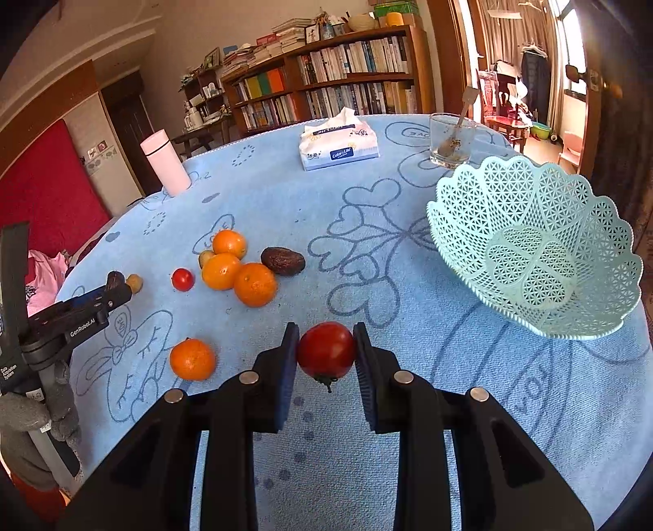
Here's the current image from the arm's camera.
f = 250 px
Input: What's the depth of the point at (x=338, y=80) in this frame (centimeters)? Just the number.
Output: 110.6
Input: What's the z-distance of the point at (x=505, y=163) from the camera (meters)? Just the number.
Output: 0.203
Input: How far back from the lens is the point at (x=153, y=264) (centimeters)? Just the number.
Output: 31.5
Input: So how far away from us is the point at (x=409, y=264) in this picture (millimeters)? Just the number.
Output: 217
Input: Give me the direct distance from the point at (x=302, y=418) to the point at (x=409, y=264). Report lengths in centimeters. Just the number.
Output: 15.5
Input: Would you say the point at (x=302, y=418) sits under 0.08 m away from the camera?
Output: No.
